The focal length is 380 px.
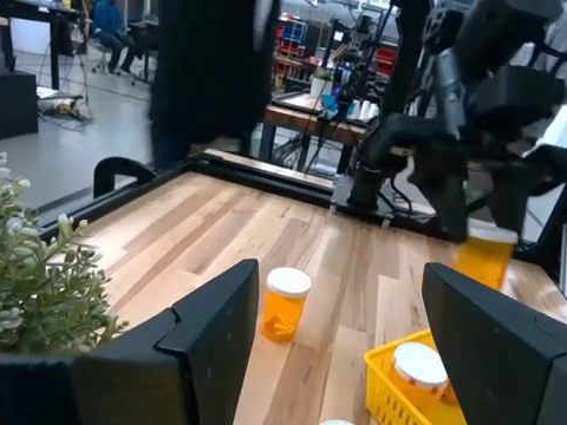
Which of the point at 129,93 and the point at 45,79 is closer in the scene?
the point at 45,79

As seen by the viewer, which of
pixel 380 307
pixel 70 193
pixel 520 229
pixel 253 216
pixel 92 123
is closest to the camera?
pixel 520 229

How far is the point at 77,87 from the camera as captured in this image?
4325 mm

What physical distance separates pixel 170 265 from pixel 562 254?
25.42 inches

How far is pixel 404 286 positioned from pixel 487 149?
27.0cm

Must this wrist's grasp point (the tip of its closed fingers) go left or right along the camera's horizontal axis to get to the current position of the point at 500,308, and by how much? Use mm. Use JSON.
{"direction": "right", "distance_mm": 25}

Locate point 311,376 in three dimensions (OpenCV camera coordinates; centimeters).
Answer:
(2.7, 15.6, 36.2)

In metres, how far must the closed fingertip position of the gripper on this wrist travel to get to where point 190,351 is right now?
0.057

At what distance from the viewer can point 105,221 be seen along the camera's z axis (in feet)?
1.846

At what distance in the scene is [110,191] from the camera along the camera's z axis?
24.25 inches

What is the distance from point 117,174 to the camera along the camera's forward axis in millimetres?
681

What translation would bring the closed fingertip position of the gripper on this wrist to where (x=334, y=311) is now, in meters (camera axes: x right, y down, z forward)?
(0.045, 0.100, 0.352)

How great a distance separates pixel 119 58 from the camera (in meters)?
5.012

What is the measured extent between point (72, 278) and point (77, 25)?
504.1 cm

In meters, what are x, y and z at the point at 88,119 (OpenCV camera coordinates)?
(-1.928, -0.918, 3.933)

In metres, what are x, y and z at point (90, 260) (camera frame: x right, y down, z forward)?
(-0.099, 0.025, 0.204)

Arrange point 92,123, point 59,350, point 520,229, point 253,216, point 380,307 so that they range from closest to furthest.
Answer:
point 59,350 < point 520,229 < point 380,307 < point 253,216 < point 92,123

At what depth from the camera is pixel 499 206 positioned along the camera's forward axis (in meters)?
0.330

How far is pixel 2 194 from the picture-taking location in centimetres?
17.0

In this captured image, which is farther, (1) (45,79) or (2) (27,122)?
(1) (45,79)

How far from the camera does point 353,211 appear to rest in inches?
29.08

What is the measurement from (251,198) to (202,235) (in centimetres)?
18.4

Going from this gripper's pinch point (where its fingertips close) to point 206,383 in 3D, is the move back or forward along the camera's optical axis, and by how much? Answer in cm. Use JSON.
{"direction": "back", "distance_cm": 4.1}

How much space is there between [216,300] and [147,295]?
382mm

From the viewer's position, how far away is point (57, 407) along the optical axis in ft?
0.123

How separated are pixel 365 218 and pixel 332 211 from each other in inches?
2.62
